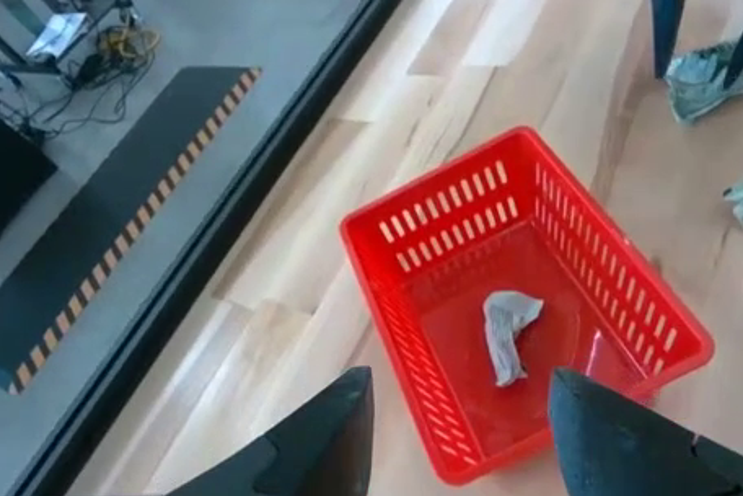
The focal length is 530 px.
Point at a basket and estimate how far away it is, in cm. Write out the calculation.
Pixel: (444, 441)
Edge pixels: (390, 359), (627, 238)
Size in the image = √((627 - 390)² + (359 - 238)²) = 266 px
True size ≈ 11.2 cm
Depth = focal length × true size / size in the image = 530 × 11.2 / 266 = 22.3 cm
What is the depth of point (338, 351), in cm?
30.6
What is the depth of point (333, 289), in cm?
33.1
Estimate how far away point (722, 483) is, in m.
0.06
